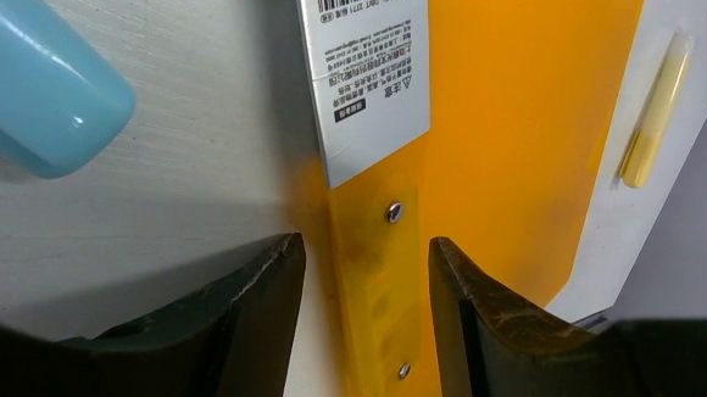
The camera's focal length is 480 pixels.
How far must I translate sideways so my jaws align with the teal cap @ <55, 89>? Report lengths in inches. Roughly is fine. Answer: Left 2 inches
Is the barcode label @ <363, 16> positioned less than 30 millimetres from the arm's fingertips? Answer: No
